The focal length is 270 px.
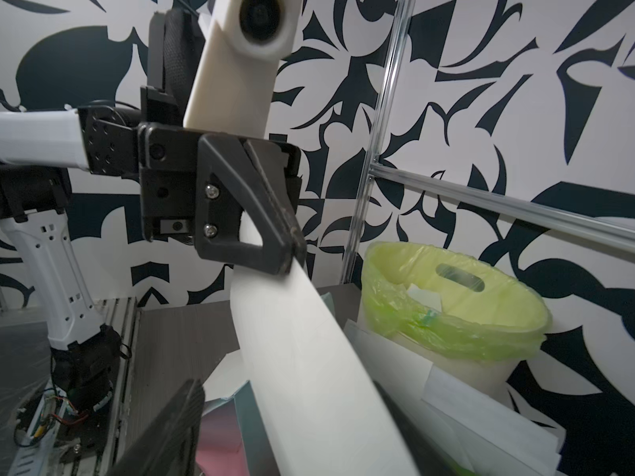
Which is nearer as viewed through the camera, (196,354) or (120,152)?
(120,152)

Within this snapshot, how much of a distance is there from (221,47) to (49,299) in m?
0.440

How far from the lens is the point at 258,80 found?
15.2 cm

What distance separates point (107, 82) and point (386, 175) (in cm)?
74.6

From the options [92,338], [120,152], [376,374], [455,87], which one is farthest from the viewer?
[455,87]

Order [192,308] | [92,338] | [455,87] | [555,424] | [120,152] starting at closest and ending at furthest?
1. [120,152]
2. [92,338]
3. [555,424]
4. [455,87]
5. [192,308]

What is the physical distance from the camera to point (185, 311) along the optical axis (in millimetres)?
719

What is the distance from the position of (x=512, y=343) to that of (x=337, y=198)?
0.645 metres

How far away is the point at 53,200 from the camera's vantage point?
0.335m

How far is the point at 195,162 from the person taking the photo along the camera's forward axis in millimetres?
141

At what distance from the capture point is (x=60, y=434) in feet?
1.281

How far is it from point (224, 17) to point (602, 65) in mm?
632

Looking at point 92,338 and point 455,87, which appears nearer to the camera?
point 92,338

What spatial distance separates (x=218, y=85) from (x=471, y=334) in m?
0.362

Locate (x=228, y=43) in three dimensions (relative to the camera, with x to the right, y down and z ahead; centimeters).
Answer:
(-4.5, -9.1, 12.9)

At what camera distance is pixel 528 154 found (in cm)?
56.6

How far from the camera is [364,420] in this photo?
0.252 feet

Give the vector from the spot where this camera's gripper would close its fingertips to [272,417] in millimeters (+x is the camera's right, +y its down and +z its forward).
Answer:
(-8, 15, 9)

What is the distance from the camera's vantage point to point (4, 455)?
0.357 metres

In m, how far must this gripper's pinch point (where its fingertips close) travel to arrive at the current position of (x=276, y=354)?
0.016

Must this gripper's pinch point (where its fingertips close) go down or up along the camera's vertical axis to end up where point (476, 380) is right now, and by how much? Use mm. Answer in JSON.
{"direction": "down", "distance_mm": 122}

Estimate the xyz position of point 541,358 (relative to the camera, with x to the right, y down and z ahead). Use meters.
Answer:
(0.431, 0.220, 0.569)

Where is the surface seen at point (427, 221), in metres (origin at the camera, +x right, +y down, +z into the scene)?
(0.295, -0.042, 0.768)

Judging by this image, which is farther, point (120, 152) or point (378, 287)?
point (378, 287)

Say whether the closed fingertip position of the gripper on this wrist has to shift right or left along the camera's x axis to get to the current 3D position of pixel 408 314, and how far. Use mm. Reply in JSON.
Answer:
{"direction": "right", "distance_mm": 130}

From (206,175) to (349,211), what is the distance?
84.0 centimetres

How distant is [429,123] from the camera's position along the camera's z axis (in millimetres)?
745
